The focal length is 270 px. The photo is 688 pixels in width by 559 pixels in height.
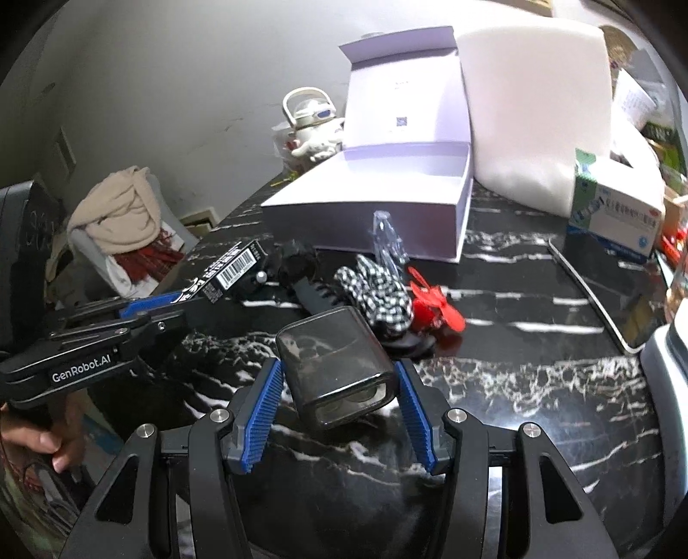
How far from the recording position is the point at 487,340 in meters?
0.16

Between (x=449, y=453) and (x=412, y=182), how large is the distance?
1.264ft

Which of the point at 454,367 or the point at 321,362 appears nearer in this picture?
the point at 321,362

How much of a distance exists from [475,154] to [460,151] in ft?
0.08

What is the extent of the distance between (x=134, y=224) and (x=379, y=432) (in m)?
1.01

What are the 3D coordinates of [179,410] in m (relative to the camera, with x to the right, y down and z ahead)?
(-0.132, 0.097, 0.176)

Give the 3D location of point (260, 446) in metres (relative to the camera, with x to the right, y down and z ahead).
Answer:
(-0.026, 0.051, 0.075)

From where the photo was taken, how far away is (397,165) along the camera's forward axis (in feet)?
1.29

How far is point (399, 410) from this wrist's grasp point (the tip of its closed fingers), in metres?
0.05

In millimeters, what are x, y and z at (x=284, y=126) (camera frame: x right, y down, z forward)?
(-114, -352, 470)

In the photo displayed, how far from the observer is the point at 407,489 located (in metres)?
0.11

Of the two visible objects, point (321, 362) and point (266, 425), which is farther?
point (321, 362)

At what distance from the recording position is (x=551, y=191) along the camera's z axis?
226 millimetres

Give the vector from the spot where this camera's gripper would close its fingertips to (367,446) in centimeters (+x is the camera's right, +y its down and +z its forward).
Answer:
(1.5, 4.9, 0.1)

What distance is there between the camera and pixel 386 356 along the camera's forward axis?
0.11 m

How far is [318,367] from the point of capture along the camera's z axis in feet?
0.35

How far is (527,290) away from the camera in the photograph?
0.18m

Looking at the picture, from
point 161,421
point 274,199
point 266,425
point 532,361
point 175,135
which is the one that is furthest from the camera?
point 175,135

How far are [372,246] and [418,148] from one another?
224 mm

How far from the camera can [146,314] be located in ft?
0.39

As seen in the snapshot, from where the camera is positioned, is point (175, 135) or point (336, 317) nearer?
point (336, 317)

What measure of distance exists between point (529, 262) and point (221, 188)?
1.00 m

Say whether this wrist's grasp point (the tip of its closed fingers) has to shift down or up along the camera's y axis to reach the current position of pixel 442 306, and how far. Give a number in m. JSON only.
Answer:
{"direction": "up", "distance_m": 0.028}

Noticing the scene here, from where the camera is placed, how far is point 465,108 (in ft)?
0.98

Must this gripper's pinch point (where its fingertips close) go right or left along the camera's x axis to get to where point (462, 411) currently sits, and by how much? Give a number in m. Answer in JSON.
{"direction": "right", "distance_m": 0.039}

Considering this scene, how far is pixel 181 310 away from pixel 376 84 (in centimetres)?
48.4

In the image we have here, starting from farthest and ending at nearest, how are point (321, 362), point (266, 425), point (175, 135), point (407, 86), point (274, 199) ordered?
point (175, 135) → point (407, 86) → point (274, 199) → point (321, 362) → point (266, 425)
